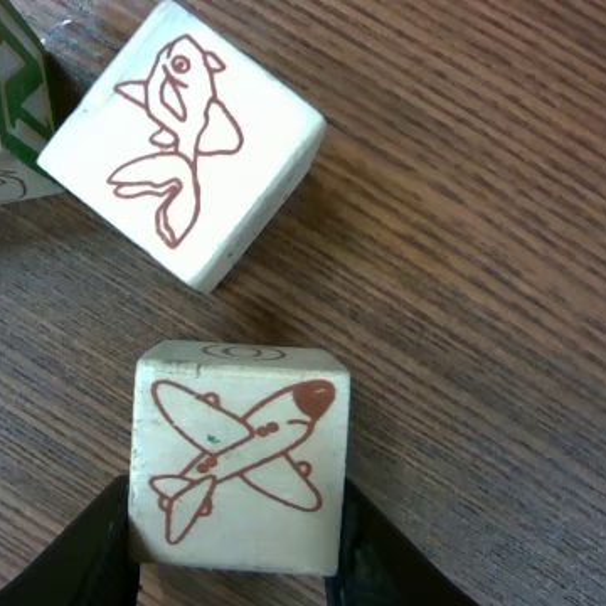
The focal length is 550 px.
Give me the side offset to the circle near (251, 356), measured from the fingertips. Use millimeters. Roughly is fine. The sideways correction needed to align the end effector with the circle near (251, 356) is 3 mm to the right.
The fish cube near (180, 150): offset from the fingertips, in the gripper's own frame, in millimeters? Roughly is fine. The fingertips will meet the fish cube near (180, 150) after a gripper-frame move of 7 mm to the left, 59 mm up and 6 mm forward.
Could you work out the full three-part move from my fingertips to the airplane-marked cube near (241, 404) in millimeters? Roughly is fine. The arm brings its fingertips to the airplane-marked cube near (241, 404) by translating the gripper 1 mm to the right, 24 mm up and 6 mm back.
